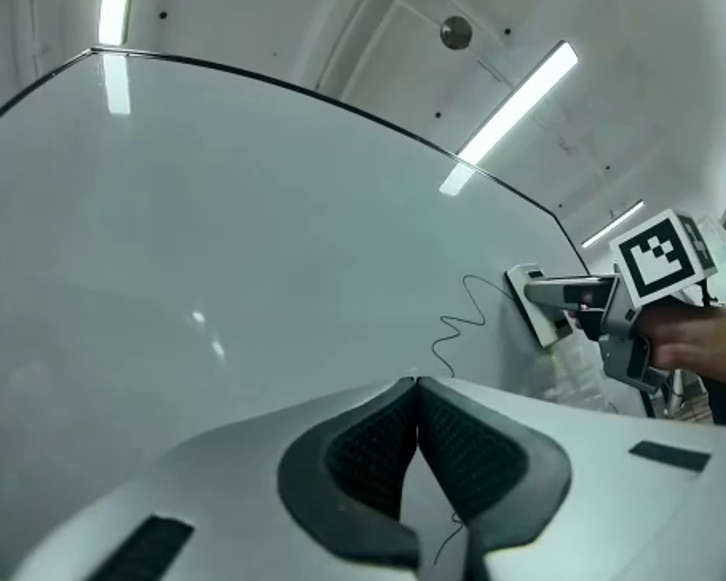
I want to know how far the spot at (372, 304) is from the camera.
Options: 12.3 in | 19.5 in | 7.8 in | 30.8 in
7.8 in

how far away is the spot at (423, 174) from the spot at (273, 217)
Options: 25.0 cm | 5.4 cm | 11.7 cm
25.0 cm

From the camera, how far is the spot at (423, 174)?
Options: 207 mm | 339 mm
339 mm

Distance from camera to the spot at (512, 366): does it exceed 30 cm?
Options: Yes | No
No

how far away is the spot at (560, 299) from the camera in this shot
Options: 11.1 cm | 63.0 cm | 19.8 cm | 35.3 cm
19.8 cm

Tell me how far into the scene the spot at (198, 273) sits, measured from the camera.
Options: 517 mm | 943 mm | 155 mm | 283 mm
155 mm

